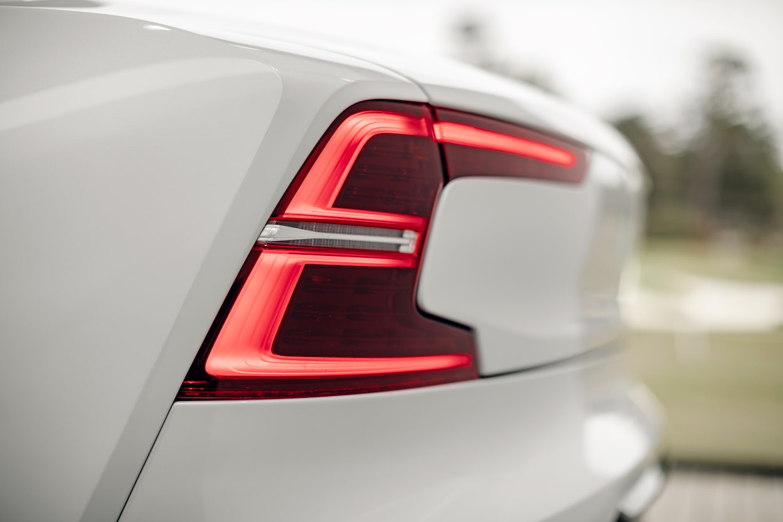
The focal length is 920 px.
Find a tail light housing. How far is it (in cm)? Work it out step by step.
Location: (359, 258)
Edge pixels: (237, 396), (485, 120)
Apparent size = √((485 − 237)² + (396 − 120)²) = 371 px
Physical size ≈ 36.0 cm
Depth = focal length × physical size / apparent size = 920 × 36.0 / 371 = 89.3 cm
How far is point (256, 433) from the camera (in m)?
0.854
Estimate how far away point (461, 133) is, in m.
0.931
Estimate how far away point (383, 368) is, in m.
0.913
